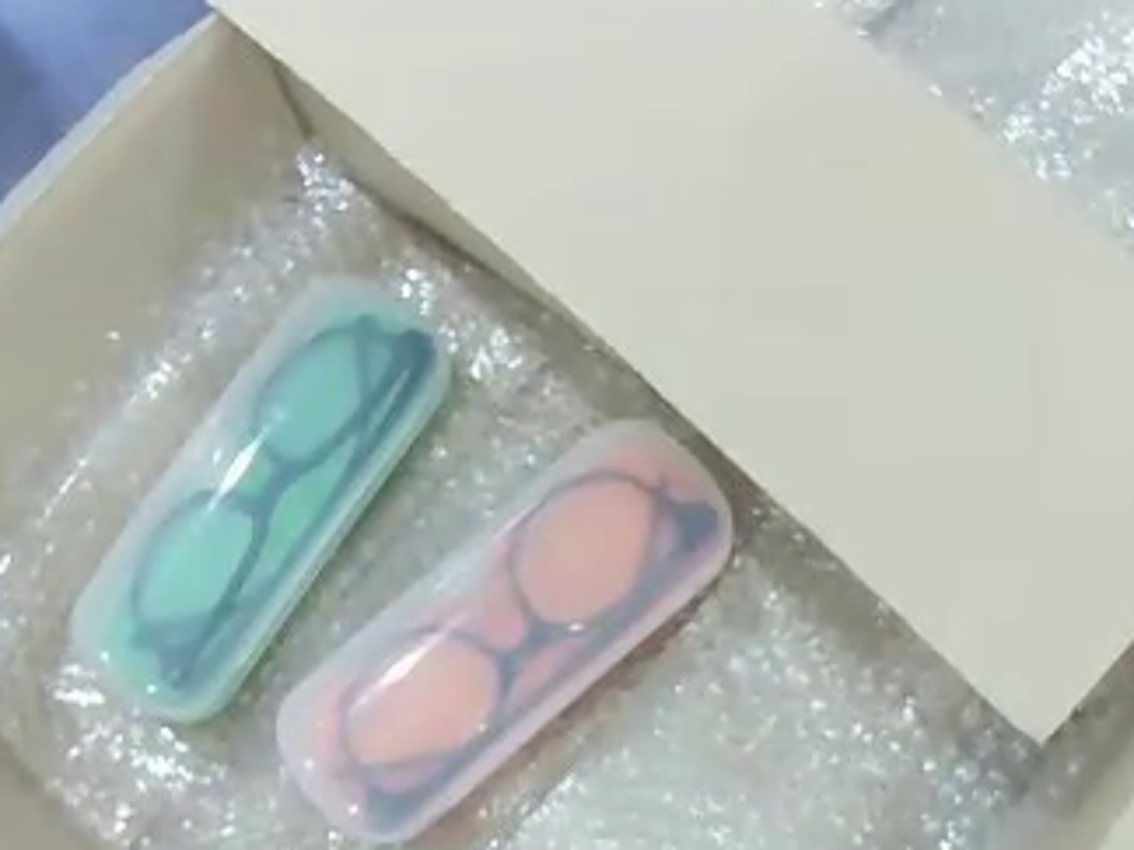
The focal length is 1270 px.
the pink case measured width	64 mm
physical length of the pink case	174 mm
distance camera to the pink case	423 mm
